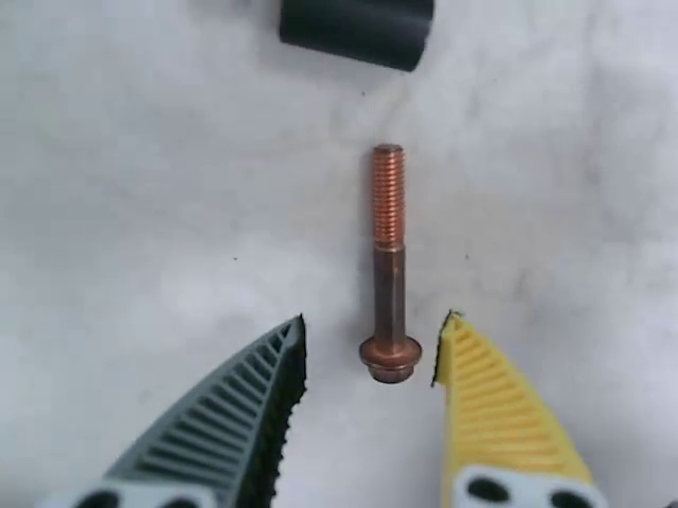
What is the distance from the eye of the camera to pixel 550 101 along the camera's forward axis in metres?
0.14

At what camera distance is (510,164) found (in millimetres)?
148

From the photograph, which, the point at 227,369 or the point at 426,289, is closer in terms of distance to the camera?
the point at 227,369

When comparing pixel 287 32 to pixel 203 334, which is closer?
pixel 287 32

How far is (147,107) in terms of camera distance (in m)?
0.14

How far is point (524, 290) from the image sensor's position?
16.4cm

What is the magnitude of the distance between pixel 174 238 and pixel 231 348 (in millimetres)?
44

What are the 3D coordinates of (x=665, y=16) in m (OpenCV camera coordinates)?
(0.092, -0.068, 0.133)

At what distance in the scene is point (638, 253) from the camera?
0.16 metres

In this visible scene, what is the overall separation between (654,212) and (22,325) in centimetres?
21.4

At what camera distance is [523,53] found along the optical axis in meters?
0.14

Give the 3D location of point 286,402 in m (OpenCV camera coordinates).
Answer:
(-0.012, 0.033, 0.107)

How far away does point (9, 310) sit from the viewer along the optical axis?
0.16 meters

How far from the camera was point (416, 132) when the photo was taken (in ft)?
0.47

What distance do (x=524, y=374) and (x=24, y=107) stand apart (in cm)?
18.5

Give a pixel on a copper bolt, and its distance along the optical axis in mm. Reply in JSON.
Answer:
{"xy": [389, 266], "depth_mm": 150}

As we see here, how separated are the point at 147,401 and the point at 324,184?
105 millimetres
